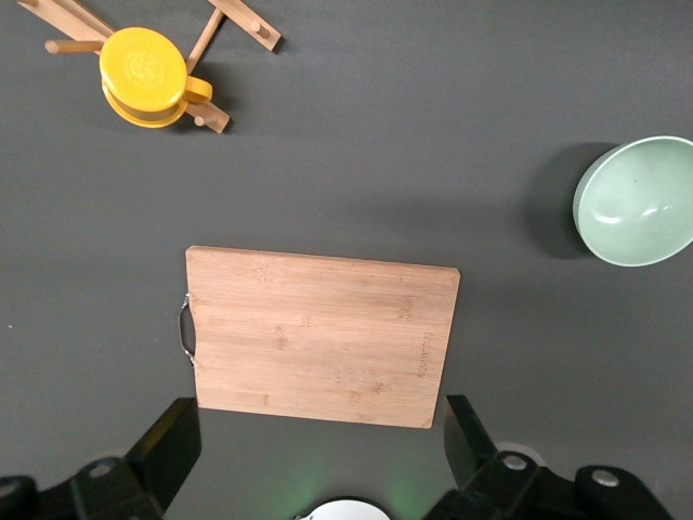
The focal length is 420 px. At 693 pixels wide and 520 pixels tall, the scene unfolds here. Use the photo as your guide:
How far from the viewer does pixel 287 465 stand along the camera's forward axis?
2.084 ft

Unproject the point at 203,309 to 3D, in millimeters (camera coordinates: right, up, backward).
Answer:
(-186, -57, -531)

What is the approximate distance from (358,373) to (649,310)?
375 millimetres

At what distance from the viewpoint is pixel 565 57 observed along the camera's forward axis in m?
0.424

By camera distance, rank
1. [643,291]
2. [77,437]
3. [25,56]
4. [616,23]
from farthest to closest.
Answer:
[77,437], [643,291], [25,56], [616,23]

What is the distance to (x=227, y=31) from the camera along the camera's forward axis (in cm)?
42.7

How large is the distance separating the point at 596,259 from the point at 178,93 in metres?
0.486

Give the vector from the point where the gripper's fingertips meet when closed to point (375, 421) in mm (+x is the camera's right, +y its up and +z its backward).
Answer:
(46, -157, -420)

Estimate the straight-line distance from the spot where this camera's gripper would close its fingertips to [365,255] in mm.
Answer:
354

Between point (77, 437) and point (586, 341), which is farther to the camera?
point (77, 437)

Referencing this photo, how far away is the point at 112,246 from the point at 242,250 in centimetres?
16.6

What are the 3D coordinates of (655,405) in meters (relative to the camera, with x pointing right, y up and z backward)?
(0.422, -0.194, -0.573)

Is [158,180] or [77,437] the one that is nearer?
[158,180]

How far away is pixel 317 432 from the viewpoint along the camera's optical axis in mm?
609

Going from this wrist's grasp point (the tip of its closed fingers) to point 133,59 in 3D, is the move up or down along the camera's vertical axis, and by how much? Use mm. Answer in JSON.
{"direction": "up", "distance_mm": 232}

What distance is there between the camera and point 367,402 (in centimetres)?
57.2

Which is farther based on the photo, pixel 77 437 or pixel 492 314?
pixel 77 437

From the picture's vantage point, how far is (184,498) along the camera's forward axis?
672 millimetres

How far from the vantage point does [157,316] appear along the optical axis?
1.810 feet

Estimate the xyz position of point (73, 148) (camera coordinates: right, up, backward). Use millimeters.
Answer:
(-317, 132, -476)

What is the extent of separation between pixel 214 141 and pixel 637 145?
17.50 inches

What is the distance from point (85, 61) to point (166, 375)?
39.9cm

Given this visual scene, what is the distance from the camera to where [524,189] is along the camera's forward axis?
0.473 meters

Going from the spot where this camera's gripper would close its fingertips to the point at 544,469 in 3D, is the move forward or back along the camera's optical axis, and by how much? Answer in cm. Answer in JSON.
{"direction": "back", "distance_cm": 6.0}

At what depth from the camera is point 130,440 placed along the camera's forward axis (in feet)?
2.071

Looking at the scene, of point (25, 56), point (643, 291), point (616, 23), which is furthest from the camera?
point (643, 291)

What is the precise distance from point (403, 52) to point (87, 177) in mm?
385
